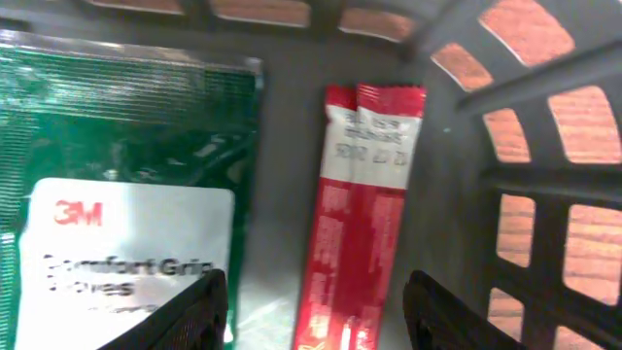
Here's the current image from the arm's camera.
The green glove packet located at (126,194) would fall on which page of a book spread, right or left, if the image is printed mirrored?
right
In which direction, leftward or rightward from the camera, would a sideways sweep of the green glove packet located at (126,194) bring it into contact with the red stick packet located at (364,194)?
rightward
